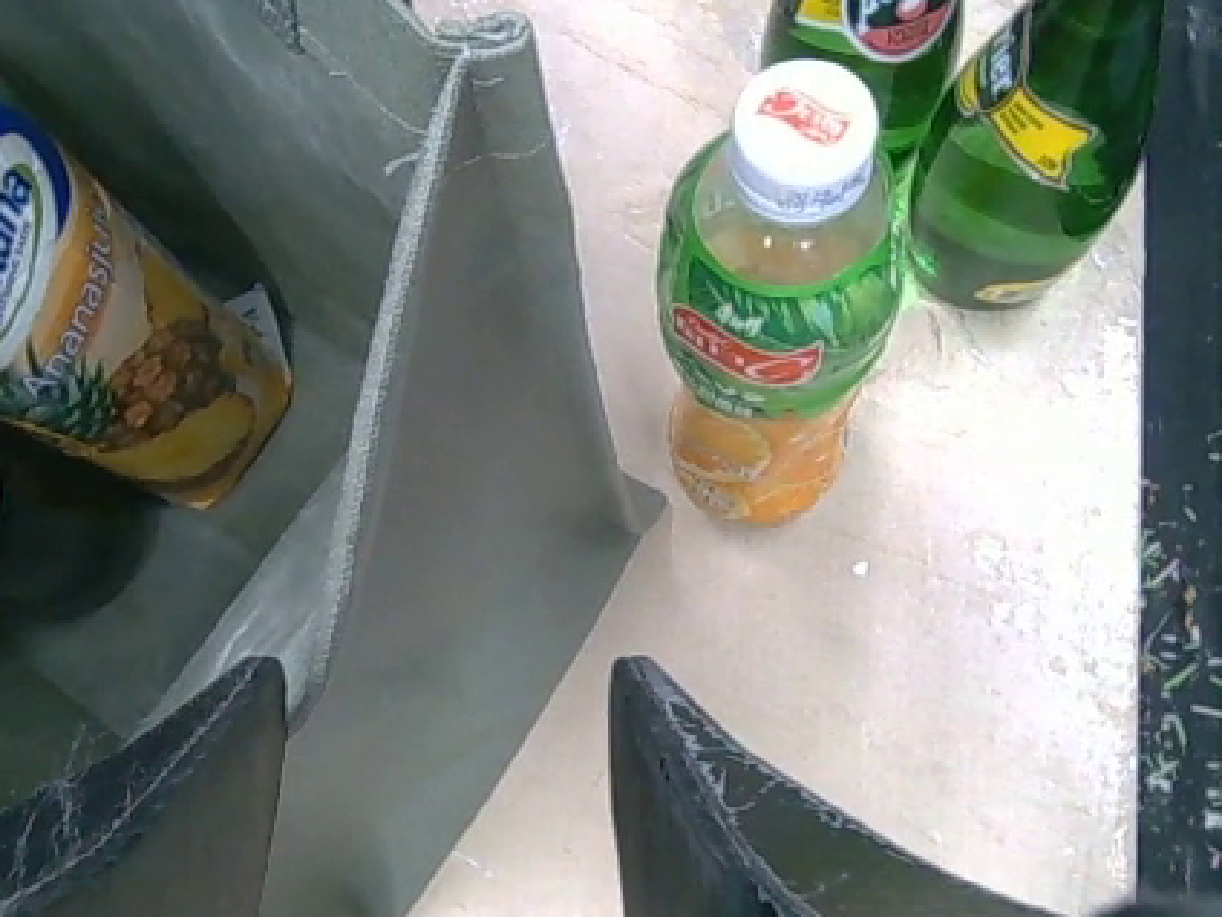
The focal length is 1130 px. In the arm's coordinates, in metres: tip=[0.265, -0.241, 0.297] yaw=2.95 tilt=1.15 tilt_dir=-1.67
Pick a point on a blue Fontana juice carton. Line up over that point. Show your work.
Blue Fontana juice carton: at (4, 286)
Where the gripper would land: (636, 797)
Offset right in the image ~ -0.147 m
Offset up in the image ~ 0.123 m
Image right, in the arm's axes = (cos(yaw), sin(yaw)) = (cos(2.95), sin(2.95)) = (-0.982, 0.190)
Image up, in the arm's axes = (-sin(yaw), cos(yaw)) = (-0.190, -0.982)
Move = offset right * image right + offset up * image up = -0.147 * (-0.982, 0.190) + 0.123 * (-0.190, -0.982) = (0.121, -0.149) m
Target = tip + move = (0.265, -0.241) + (0.121, -0.149) = (0.386, -0.390) m
Distance to move = sqrt(0.121**2 + (-0.149)**2) = 0.192 m
Already lined up (within 0.02 m)? 0.192 >= 0.02, so no
